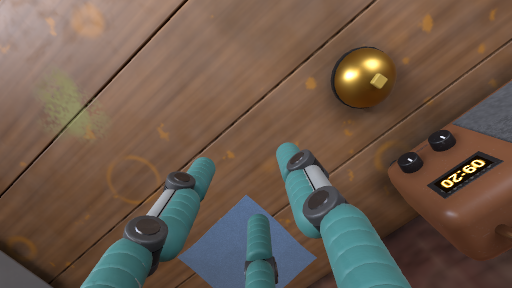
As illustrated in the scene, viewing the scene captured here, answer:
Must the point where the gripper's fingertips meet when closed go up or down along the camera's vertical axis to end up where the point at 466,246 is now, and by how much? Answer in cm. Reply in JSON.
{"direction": "down", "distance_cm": 7.8}

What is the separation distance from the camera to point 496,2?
0.333 m

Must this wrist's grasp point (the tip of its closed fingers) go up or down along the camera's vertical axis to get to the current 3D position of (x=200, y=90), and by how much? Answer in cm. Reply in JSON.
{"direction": "up", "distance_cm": 10.8}

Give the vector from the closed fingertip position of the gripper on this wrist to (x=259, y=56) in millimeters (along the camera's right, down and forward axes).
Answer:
(9, -152, 190)

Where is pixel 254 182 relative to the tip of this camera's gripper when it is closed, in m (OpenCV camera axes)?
(0.002, 0.032, 0.248)

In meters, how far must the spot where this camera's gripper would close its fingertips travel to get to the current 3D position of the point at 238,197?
0.264

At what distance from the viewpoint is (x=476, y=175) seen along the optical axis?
0.884ft

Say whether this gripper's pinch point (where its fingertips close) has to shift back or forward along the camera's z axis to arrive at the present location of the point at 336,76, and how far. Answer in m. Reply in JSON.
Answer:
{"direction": "forward", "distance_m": 0.182}

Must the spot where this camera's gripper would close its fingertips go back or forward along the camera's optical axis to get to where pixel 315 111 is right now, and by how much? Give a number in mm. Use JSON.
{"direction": "forward", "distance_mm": 213}

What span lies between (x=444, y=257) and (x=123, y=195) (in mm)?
492

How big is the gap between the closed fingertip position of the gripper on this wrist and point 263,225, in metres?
0.027

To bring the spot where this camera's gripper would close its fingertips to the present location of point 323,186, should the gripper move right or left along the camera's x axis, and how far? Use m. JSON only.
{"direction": "right", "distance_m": 0.029}

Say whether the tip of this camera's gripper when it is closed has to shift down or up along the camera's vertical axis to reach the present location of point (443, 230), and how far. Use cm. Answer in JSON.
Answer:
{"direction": "down", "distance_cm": 6.5}

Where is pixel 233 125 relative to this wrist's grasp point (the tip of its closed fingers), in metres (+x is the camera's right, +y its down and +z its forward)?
(-0.030, -0.058, 0.221)

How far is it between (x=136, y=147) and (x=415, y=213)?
468 millimetres

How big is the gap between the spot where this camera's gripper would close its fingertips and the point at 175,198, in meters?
0.058

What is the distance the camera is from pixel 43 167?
40.6 centimetres

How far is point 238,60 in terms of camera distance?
1.167 feet

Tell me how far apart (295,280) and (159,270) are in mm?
251

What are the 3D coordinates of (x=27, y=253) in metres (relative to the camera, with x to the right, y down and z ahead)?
(-0.408, 0.196, 0.456)
